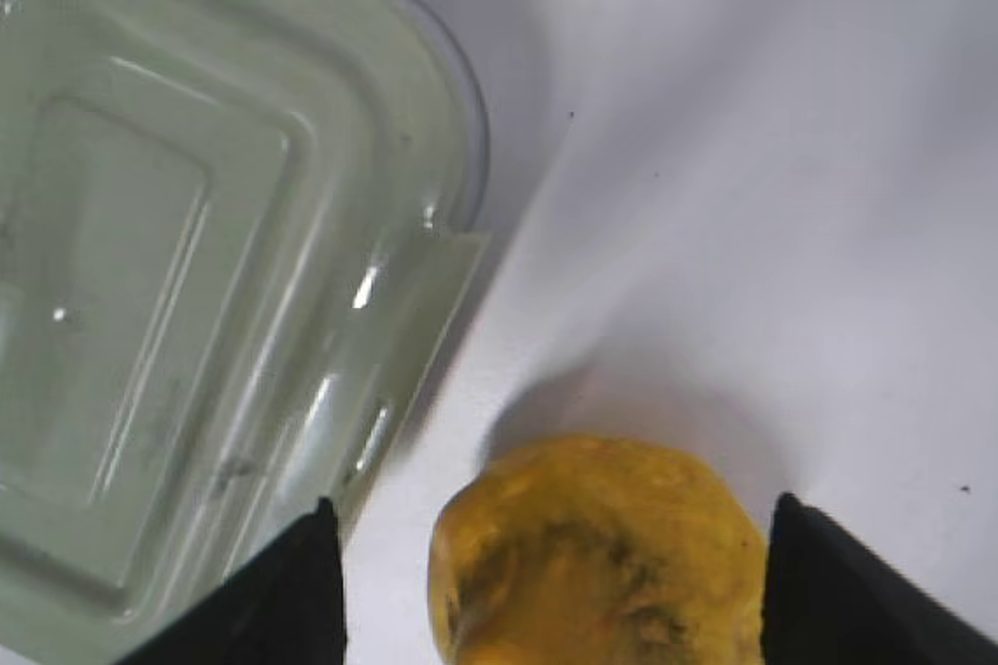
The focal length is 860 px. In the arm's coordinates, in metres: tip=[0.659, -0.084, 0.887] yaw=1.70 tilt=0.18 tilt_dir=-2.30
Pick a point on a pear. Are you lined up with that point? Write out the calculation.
Pear: pixel (601, 606)
Going straight down, the gripper lands at: (589, 381)
Error right in the image: about 0.006 m
Error up in the image: about -0.026 m
Image right, in the arm's axes = (cos(yaw), sin(yaw)) = (cos(1.70), sin(1.70)) = (-0.129, 0.992)
Image up, in the arm's axes = (-sin(yaw), cos(yaw)) = (-0.992, -0.129)
Move = error right * image right + error up * image up = 0.006 * (-0.129, 0.992) + (-0.026) * (-0.992, -0.129) = (0.025, 0.009) m
Goal = tip + move = (0.659, -0.084) + (0.025, 0.009) = (0.684, -0.075) m
Length of the move = sqrt(0.025^2 + 0.009^2) = 0.027 m
Lined up (within 0.02 m)? 0.027 >= 0.02, so no
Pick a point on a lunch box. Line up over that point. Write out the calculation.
Lunch box: pixel (191, 298)
Going straight down, the gripper lands at: (589, 381)
Error right in the image: about -0.098 m
Error up in the image: about 0.019 m
Image right, in the arm's axes = (cos(yaw), sin(yaw)) = (cos(1.70), sin(1.70)) = (-0.129, 0.992)
Image up, in the arm's axes = (-sin(yaw), cos(yaw)) = (-0.992, -0.129)
Move = error right * image right + error up * image up = -0.098 * (-0.129, 0.992) + 0.019 * (-0.992, -0.129) = (-0.006, -0.100) m
Goal = tip + move = (0.659, -0.084) + (-0.006, -0.100) = (0.653, -0.184) m
Length of the move = sqrt((-0.006)^2 + (-0.100)^2) = 0.100 m
Already lined up (within 0.02 m)? 0.100 >= 0.02, so no
